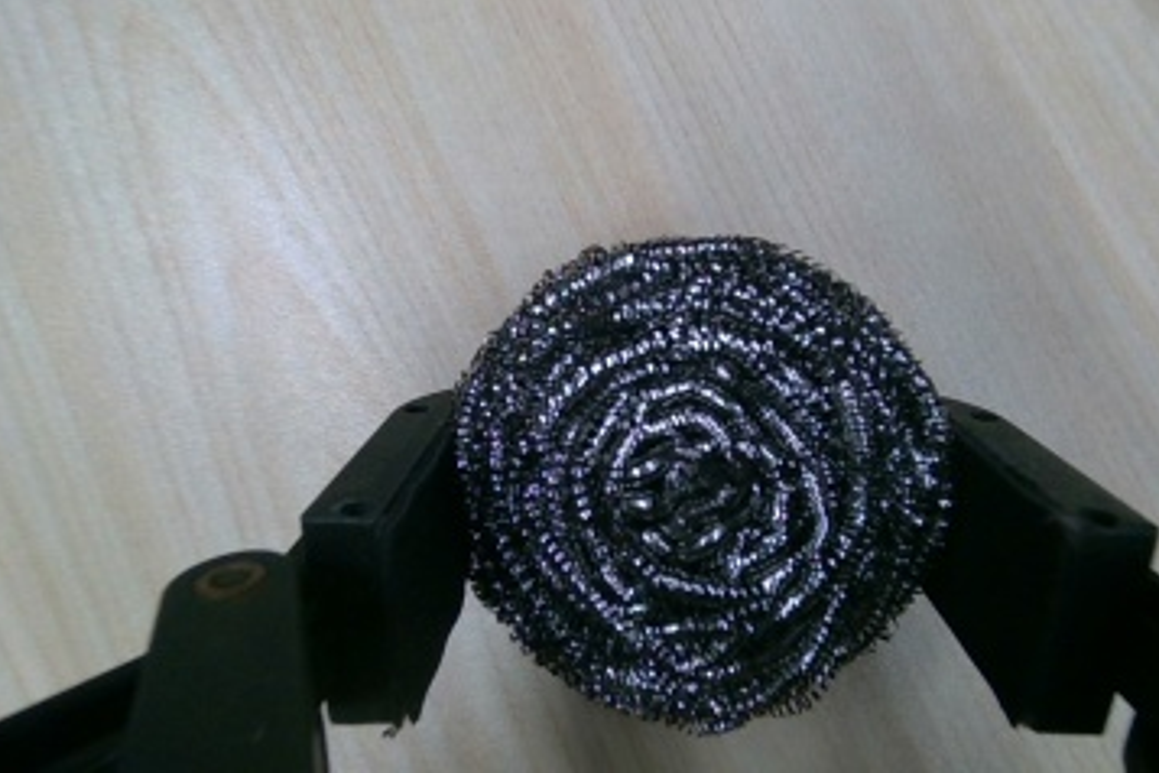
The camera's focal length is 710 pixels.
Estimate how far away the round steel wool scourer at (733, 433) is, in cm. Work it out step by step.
Real span ≈ 5.1 cm
Edges: (537, 655), (858, 293)
Apparent span = √((858 - 537)² + (655 - 293)²) = 484 px
Distance = focal length × real span / apparent span = 710 × 5.1 / 484 = 7.5 cm
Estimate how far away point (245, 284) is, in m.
0.115
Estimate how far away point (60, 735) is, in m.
0.060
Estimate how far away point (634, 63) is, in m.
0.116
